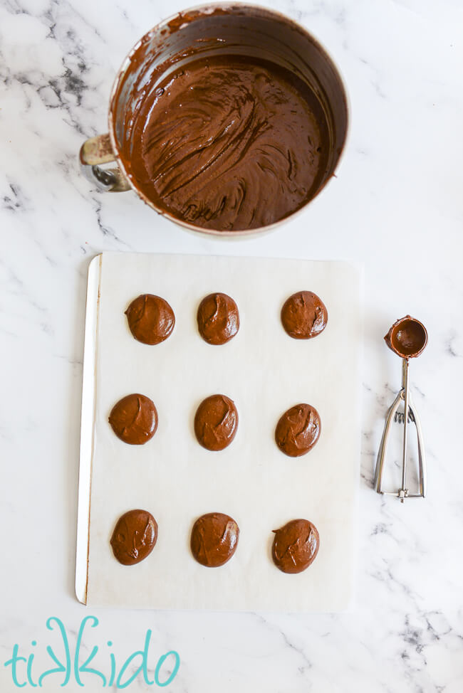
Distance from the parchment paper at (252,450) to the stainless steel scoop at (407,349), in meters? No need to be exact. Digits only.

0.19

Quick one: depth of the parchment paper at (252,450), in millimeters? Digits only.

826

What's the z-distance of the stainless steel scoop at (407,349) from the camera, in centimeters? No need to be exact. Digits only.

82

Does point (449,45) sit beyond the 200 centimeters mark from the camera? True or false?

false

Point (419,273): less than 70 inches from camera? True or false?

true

